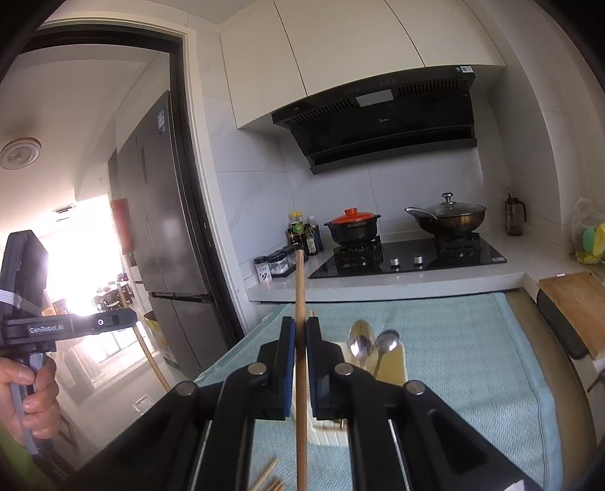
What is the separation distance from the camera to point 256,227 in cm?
104.4

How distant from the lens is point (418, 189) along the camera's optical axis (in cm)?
102.3

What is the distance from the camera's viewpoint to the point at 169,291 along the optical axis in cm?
120.1

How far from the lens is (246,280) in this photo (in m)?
0.955

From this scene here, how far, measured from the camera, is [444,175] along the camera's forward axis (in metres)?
0.936

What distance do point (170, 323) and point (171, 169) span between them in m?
1.000

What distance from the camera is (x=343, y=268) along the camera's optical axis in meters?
0.911

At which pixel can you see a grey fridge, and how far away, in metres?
(166, 234), 1.034 metres

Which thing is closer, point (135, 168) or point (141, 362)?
point (135, 168)

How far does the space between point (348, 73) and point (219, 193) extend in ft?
2.300

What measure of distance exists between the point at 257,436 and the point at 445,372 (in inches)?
14.43

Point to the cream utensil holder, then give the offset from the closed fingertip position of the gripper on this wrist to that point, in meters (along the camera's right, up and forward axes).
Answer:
(395, 363), offset (0.135, -0.107, 0.155)

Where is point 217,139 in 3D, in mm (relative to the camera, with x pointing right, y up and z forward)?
(-344, 513, 841)

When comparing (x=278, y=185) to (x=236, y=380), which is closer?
(x=236, y=380)

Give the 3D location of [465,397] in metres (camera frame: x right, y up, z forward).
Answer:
(0.284, -0.232, 0.267)

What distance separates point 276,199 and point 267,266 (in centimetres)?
42.6

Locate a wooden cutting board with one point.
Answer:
(579,306)

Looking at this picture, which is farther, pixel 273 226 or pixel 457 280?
pixel 273 226

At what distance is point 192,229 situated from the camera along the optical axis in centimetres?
89.2

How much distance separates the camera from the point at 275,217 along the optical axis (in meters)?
1.180
